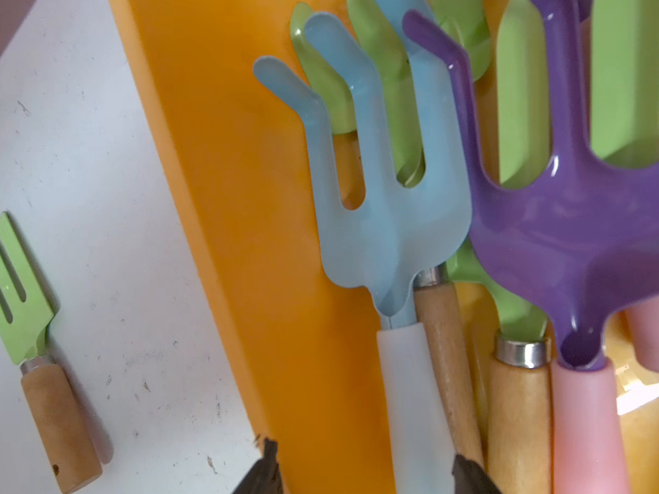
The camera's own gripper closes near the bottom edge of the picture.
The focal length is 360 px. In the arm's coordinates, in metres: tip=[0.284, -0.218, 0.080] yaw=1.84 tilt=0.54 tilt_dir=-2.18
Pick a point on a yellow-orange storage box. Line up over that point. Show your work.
Yellow-orange storage box: at (238, 185)
Spot straight below the gripper: (387, 438)
Gap right in the picture: about -0.047 m
Gap up in the picture: about 0.078 m
Picture right, in the arm's axes = (cos(yaw), sin(yaw)) = (cos(1.84), sin(1.84)) = (-0.266, 0.964)
Picture up, in the arm's axes = (-sin(yaw), cos(yaw)) = (-0.964, -0.266)
Move = gap right * picture right + gap up * picture up = -0.047 * (-0.266, 0.964) + 0.078 * (-0.964, -0.266) = (-0.063, -0.066) m
New position = tip + move = (0.284, -0.218) + (-0.063, -0.066) = (0.221, -0.284) m
Distance to move = sqrt((-0.063)^2 + (-0.066)^2) = 0.091 m
Lined up before the move (within 0.02 m)? 0.091 >= 0.02, so no
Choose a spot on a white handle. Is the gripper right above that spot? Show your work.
White handle: at (425, 423)
Spot straight below the gripper: (387, 438)
Gap right in the picture: about 0.012 m
Gap up in the picture: about 0.007 m
Picture right, in the arm's axes = (cos(yaw), sin(yaw)) = (cos(1.84), sin(1.84)) = (-0.266, 0.964)
Picture up, in the arm's axes = (-sin(yaw), cos(yaw)) = (-0.964, -0.266)
Move = gap right * picture right + gap up * picture up = 0.012 * (-0.266, 0.964) + 0.007 * (-0.964, -0.266) = (-0.010, 0.010) m
New position = tip + move = (0.284, -0.218) + (-0.010, 0.010) = (0.274, -0.208) m
Distance to move = sqrt((-0.010)^2 + 0.010^2) = 0.014 m
Lined up (within 0.02 m)? 0.014 < 0.02, so yes
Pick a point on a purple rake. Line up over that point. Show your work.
Purple rake: at (596, 229)
Spot straight below the gripper: (387, 438)
Gap right in the picture: about 0.059 m
Gap up in the picture: about 0.063 m
Picture right, in the arm's axes = (cos(yaw), sin(yaw)) = (cos(1.84), sin(1.84)) = (-0.266, 0.964)
Picture up, in the arm's axes = (-sin(yaw), cos(yaw)) = (-0.964, -0.266)
Move = gap right * picture right + gap up * picture up = 0.059 * (-0.266, 0.964) + 0.063 * (-0.964, -0.266) = (-0.076, 0.040) m
New position = tip + move = (0.284, -0.218) + (-0.076, 0.040) = (0.208, -0.178) m
Distance to move = sqrt((-0.076)^2 + 0.040^2) = 0.086 m
Lined up before the move (within 0.02 m)? 0.086 >= 0.02, so no
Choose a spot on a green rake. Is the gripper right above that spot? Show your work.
Green rake: at (16, 308)
Spot straight below the gripper: (387, 438)
Gap right in the picture: about -0.296 m
Gap up in the picture: about 0.021 m
Picture right, in the arm's axes = (cos(yaw), sin(yaw)) = (cos(1.84), sin(1.84)) = (-0.266, 0.964)
Picture up, in the arm's axes = (-sin(yaw), cos(yaw)) = (-0.964, -0.266)
Move = gap right * picture right + gap up * picture up = -0.296 * (-0.266, 0.964) + 0.021 * (-0.964, -0.266) = (0.058, -0.291) m
New position = tip + move = (0.284, -0.218) + (0.058, -0.291) = (0.342, -0.509) m
Distance to move = sqrt(0.058^2 + (-0.291)^2) = 0.297 m
Lined up (within 0.02 m)? 0.297 >= 0.02, so no
